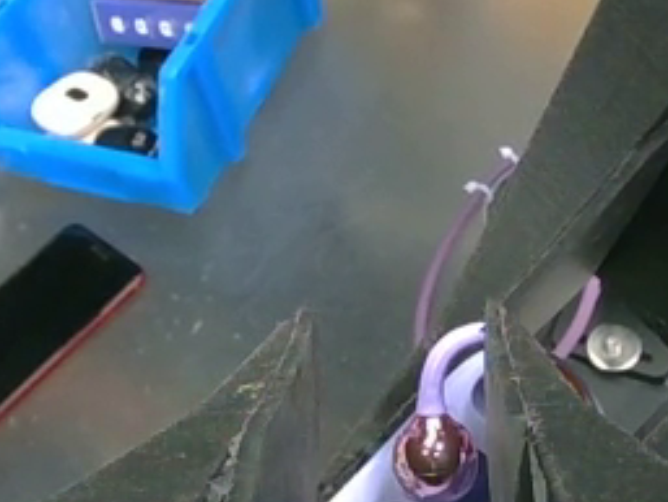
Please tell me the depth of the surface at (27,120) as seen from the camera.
71.0 cm

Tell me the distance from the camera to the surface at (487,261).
17.0 cm

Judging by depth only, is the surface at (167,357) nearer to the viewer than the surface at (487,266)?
nope

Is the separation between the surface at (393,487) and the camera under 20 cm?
yep

